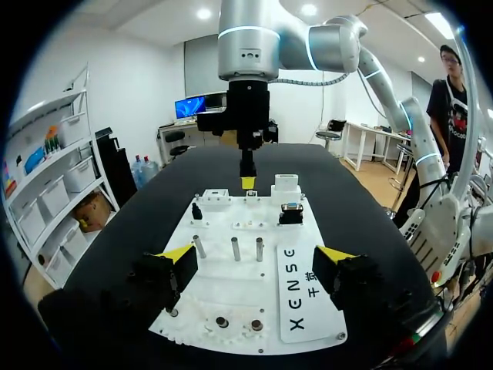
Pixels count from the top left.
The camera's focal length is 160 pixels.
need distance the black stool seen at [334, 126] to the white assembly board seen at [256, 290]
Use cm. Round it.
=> That's roughly 212 cm.
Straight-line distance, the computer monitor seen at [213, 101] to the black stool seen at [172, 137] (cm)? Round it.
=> Approximately 135 cm.
